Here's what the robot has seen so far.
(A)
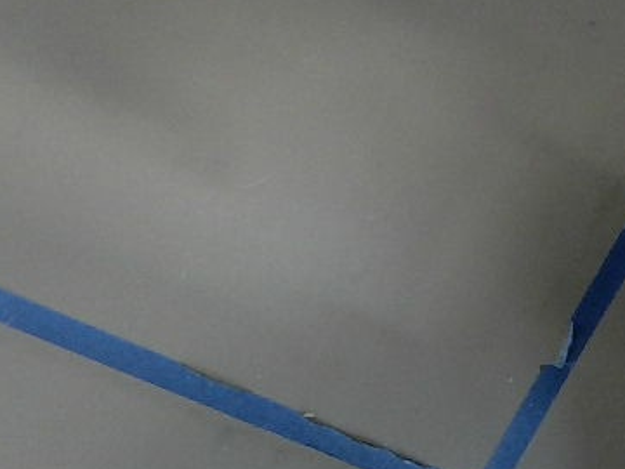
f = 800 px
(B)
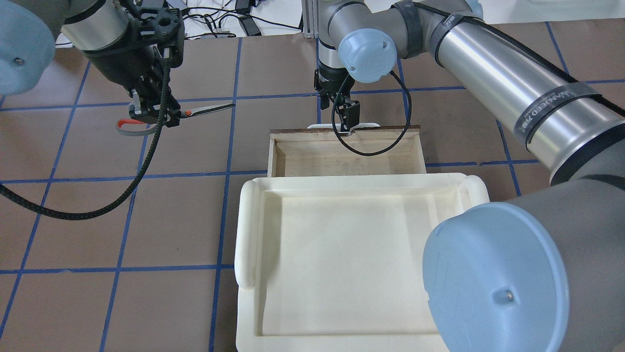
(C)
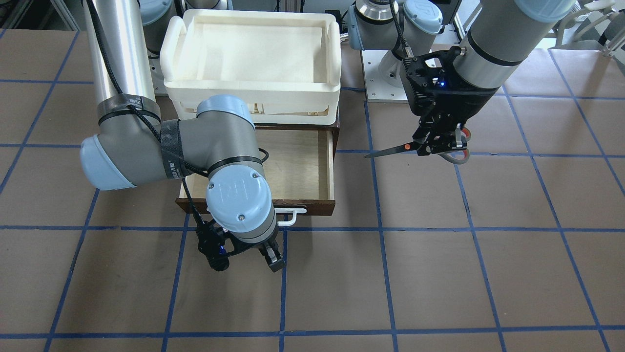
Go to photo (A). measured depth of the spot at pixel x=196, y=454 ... 26.5 centimetres
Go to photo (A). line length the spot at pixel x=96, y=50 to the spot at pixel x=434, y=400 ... 15.1 centimetres
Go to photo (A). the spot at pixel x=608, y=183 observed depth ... 25.1 centimetres
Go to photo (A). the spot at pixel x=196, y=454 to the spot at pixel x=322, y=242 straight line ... 8.1 centimetres
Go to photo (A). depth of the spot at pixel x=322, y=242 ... 25.0 centimetres
